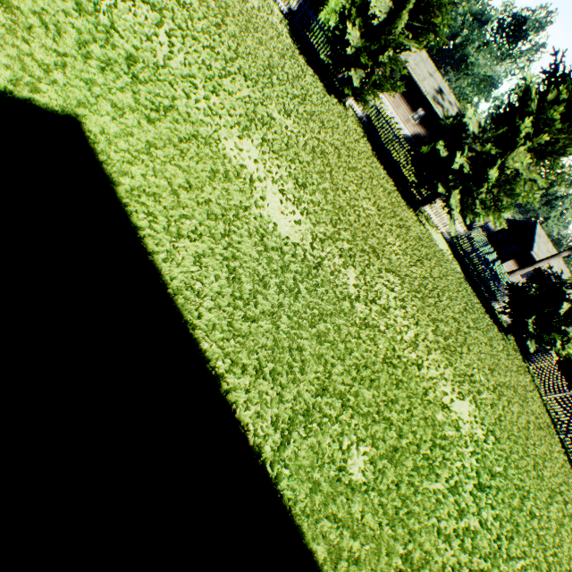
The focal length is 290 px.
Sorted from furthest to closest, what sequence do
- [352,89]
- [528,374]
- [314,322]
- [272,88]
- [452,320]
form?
[528,374]
[352,89]
[452,320]
[272,88]
[314,322]

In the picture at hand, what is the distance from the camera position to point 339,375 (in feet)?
13.6

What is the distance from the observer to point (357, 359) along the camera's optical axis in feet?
15.3

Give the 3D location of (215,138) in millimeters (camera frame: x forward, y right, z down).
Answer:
(4773, -1171, -2454)

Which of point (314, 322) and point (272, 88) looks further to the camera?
point (272, 88)

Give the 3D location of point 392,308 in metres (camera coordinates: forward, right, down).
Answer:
(6.85, 2.56, 0.55)

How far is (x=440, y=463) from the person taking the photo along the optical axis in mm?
4984

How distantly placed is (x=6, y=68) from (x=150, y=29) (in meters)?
3.21

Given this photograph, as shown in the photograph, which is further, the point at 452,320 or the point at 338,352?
the point at 452,320

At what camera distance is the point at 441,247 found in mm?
16484

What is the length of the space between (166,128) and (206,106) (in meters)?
1.58

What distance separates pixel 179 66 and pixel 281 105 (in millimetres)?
3558

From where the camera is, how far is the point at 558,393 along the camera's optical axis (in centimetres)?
1597

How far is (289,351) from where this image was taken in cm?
367

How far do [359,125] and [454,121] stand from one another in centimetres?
500

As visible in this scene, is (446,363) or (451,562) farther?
(446,363)

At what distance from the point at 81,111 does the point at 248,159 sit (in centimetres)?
274

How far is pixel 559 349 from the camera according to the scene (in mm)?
16406

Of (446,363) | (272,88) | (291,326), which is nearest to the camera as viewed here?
(291,326)

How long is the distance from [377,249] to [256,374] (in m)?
6.05

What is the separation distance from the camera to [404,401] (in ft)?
16.6

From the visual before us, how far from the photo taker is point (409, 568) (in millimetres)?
3422

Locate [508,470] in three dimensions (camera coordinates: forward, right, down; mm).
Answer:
(7035, 5463, 4540)
